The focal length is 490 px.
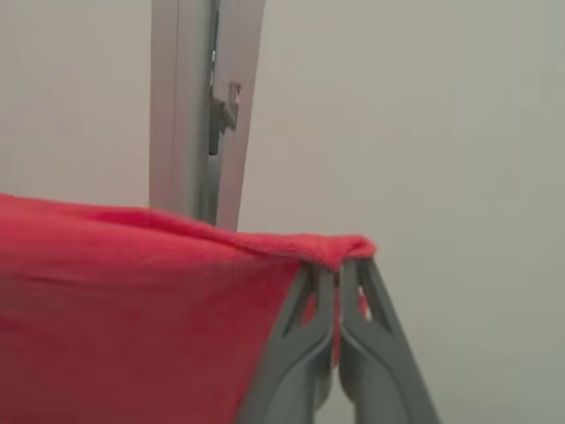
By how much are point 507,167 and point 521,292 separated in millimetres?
102

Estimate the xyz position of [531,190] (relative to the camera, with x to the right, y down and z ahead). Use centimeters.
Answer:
(17.5, -1.5, 32.8)

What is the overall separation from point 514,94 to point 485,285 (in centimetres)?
14.7

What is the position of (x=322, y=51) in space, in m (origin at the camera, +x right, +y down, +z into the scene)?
(0.028, -0.111, 0.339)

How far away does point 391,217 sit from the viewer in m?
0.37

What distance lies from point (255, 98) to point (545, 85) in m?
0.20

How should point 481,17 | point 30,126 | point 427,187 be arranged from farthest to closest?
point 30,126 → point 427,187 → point 481,17

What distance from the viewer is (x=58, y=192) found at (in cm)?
44.9

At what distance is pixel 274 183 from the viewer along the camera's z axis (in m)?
0.39

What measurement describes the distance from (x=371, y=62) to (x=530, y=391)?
0.992 ft

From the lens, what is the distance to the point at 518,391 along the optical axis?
1.301ft

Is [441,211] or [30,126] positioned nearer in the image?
[441,211]

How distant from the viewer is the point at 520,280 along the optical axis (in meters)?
0.36

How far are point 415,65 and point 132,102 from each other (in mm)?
217

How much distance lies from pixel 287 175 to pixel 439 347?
194 millimetres

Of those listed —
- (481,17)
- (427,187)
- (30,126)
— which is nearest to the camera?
(481,17)

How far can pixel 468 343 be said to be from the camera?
0.39 m

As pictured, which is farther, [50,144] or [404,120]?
[50,144]

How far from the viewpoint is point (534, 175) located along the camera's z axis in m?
0.32

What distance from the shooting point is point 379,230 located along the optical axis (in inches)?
14.87

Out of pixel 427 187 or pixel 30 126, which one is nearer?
pixel 427 187

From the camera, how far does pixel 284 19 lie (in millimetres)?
340

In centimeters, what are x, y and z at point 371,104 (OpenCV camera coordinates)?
(6.3, -7.6, 34.1)
